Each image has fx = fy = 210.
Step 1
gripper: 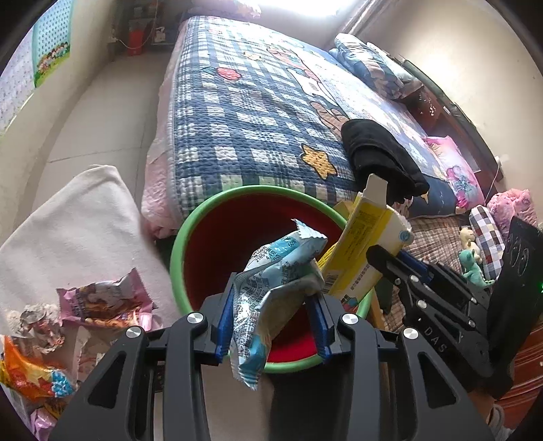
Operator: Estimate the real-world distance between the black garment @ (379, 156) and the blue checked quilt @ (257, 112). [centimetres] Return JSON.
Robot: {"result_cm": 29.0}
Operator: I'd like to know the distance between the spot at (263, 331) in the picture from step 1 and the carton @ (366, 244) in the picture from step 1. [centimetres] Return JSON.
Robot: {"result_cm": 11.5}
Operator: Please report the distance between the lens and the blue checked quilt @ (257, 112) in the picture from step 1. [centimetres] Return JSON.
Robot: {"result_cm": 41.8}
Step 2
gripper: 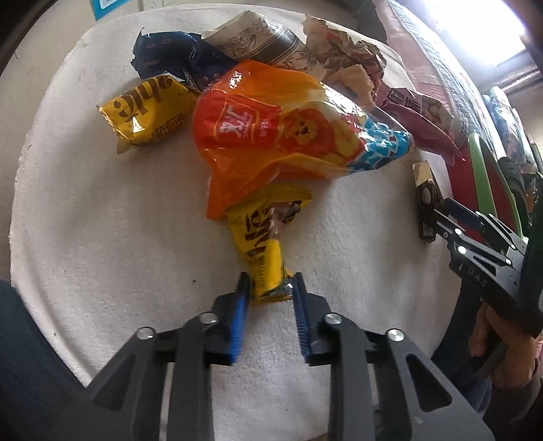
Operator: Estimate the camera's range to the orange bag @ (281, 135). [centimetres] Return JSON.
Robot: {"result_cm": 10.4}
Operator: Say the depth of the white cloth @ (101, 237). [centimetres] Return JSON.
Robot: {"result_cm": 10.2}
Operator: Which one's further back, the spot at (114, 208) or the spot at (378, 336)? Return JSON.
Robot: {"result": "spot at (114, 208)"}
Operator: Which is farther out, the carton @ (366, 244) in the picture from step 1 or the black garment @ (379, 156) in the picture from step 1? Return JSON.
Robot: {"result": "black garment"}
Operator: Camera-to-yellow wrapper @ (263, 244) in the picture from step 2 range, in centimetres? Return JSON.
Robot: {"result_cm": 11.8}
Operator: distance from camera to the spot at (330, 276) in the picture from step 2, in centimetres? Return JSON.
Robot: {"result_cm": 14.7}
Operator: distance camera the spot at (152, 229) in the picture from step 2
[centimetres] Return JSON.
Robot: {"result_cm": 11.5}
